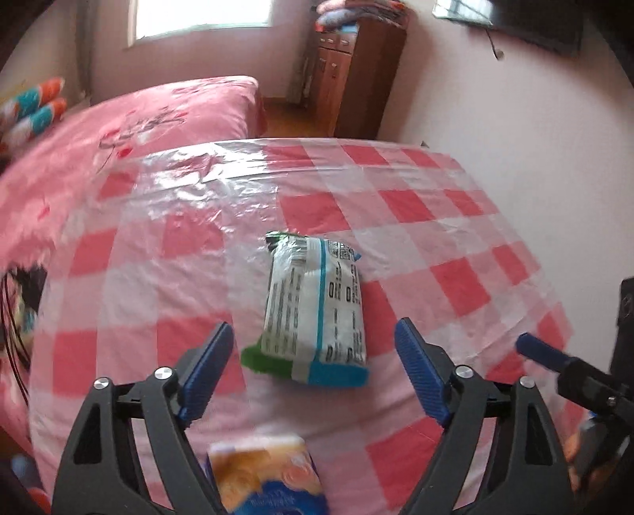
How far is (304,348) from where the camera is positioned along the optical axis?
12.3cm

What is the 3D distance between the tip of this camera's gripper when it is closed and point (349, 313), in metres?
0.025

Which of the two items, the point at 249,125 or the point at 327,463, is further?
the point at 249,125

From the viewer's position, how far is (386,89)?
1.198 metres

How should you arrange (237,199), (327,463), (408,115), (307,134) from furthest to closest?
(307,134) > (408,115) > (237,199) > (327,463)

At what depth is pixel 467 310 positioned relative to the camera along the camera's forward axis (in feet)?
0.594

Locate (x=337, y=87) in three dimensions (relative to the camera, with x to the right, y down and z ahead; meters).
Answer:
(0.150, -1.094, 1.270)

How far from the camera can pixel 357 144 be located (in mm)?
341

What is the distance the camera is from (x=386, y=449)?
0.360ft

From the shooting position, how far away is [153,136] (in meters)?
0.485

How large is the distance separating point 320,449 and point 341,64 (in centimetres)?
168.3

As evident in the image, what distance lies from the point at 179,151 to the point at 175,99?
2.686ft

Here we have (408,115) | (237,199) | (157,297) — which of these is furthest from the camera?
(408,115)

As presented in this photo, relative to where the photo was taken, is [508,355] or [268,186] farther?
[268,186]

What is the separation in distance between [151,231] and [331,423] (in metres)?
0.212

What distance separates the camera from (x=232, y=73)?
172.3 cm

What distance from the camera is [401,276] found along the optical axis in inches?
7.69

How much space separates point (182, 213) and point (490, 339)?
307 mm

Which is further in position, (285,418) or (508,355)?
(508,355)

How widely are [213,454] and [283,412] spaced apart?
4.9 centimetres

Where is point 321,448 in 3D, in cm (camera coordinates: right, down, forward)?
(0.4, 10.9, 10.9)

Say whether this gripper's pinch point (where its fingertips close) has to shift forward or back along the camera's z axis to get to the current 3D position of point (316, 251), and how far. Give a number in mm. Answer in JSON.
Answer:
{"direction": "forward", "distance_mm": 33}

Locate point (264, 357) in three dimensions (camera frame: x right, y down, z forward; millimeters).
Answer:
(-26, 53, 122)

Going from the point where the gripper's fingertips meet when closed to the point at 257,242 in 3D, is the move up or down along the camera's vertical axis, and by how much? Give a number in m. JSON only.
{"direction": "up", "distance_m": 0.049}

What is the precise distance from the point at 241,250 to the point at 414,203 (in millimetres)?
202

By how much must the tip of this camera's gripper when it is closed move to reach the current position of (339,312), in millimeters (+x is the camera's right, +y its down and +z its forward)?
(16, -3, 11)

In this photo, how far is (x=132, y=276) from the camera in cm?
15.8
